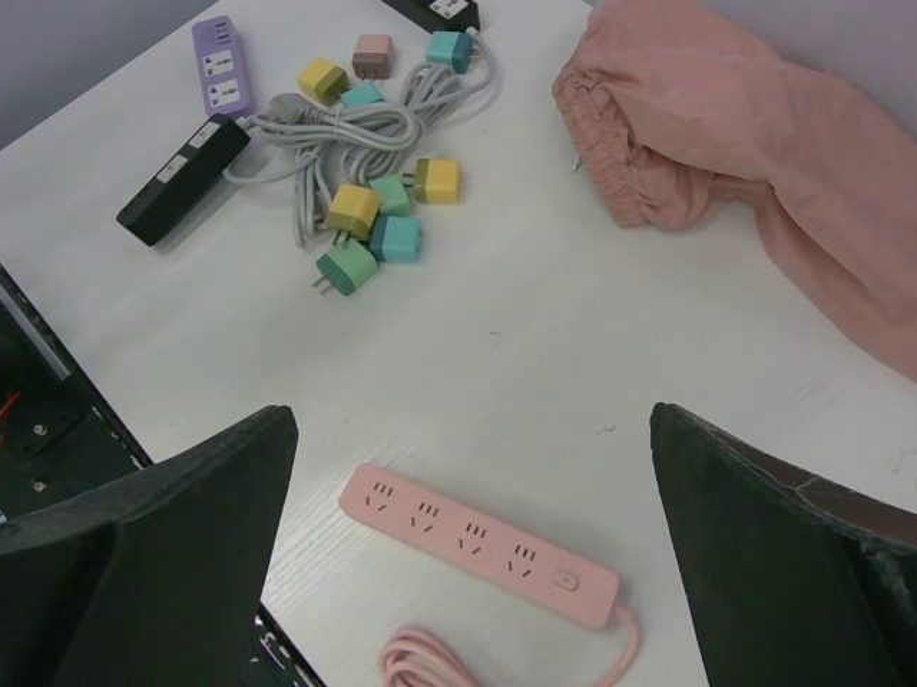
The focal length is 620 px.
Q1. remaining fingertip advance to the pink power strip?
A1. About 3.5 inches.

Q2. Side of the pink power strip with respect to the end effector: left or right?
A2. Right.

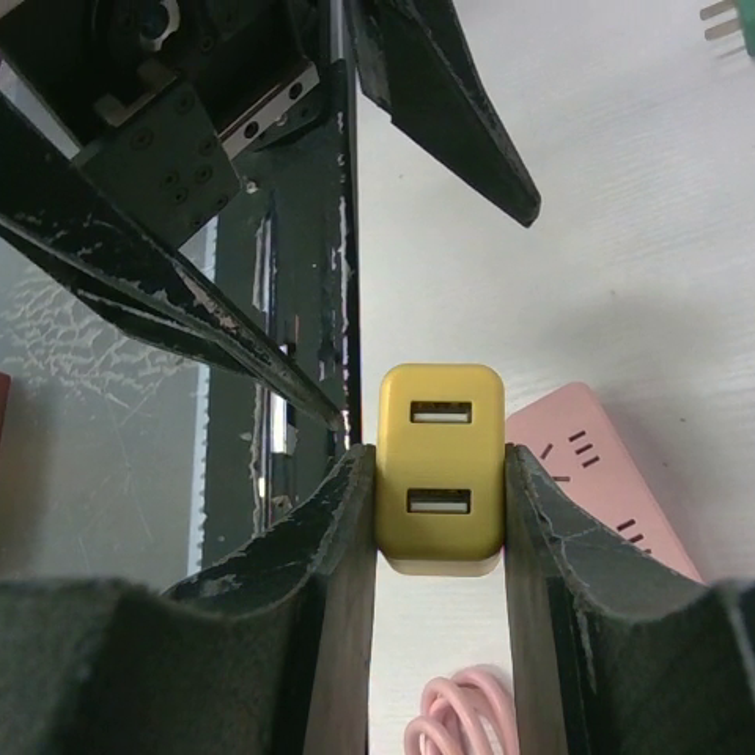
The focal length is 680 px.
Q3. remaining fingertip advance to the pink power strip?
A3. About 3.4 inches.

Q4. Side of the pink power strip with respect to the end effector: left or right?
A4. Right.

